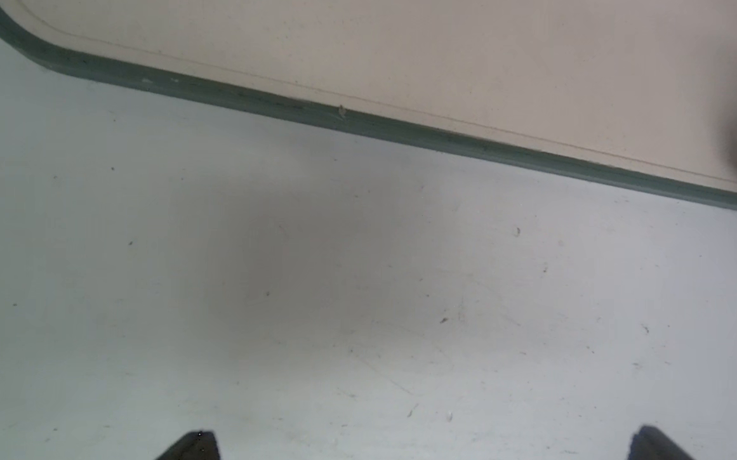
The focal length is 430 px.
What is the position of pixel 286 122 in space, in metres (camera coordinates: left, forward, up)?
(0.031, 0.170, 0.040)

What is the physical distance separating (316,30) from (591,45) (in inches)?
5.01

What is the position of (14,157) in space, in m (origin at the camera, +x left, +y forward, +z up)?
(0.116, 0.159, 0.024)

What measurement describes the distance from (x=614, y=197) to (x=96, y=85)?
0.213 metres

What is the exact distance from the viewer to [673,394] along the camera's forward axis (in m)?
0.184

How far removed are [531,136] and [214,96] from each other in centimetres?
13.0

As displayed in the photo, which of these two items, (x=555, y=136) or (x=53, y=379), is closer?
(x=53, y=379)

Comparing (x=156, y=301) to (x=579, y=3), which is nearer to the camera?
(x=156, y=301)

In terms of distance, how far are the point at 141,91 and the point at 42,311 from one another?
0.076 meters

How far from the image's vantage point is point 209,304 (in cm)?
16.3

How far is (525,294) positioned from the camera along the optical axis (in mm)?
178

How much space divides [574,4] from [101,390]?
9.47 inches

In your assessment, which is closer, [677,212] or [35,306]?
[35,306]

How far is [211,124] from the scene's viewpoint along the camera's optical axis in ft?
0.547

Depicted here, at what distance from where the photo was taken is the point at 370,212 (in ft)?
0.564

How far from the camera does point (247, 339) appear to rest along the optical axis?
164 mm

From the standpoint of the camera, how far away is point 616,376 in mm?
181

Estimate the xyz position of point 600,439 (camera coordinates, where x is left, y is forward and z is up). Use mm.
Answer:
(-102, 179, -86)

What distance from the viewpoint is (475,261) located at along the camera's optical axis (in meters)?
0.176

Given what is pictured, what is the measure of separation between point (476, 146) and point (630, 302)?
0.323 feet

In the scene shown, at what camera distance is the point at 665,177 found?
0.188 m
